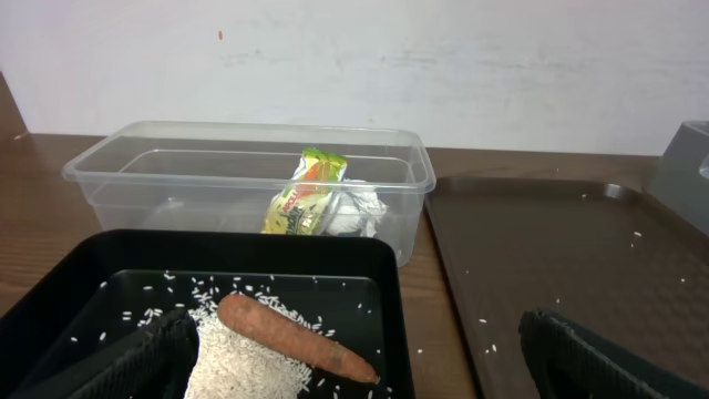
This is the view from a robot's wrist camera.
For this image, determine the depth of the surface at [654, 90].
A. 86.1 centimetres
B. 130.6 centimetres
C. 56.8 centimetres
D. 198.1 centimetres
C

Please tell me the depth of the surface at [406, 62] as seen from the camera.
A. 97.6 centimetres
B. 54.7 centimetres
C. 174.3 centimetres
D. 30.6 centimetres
B

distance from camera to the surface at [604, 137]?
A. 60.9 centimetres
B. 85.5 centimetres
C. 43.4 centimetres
A

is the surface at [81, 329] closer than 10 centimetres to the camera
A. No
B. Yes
A

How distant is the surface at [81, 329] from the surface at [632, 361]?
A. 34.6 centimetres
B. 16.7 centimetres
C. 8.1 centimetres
A

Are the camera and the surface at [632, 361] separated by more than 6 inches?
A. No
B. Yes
A

